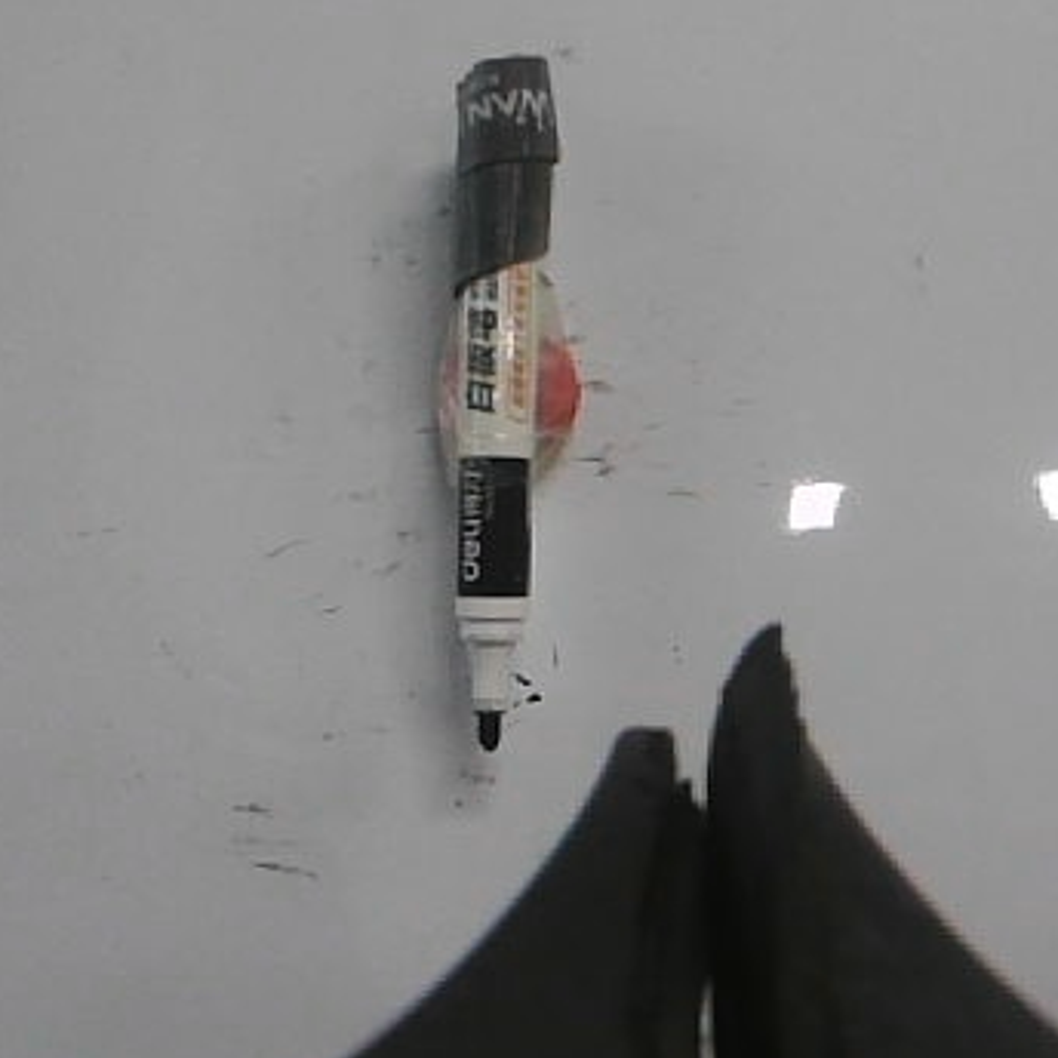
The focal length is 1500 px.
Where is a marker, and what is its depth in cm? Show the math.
Location: (496, 385)
Endpoints: (488, 749), (511, 57)
Span in the image = √((511 − 488)² + (749 − 57)²) = 692 px
Actual span ≈ 13.8 cm
Distance from the camera = focal length × actual span / span in the image = 1500 × 13.8 / 692 = 29.9 cm
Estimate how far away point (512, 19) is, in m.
0.337
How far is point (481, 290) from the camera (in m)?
0.298
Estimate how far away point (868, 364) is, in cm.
32.7
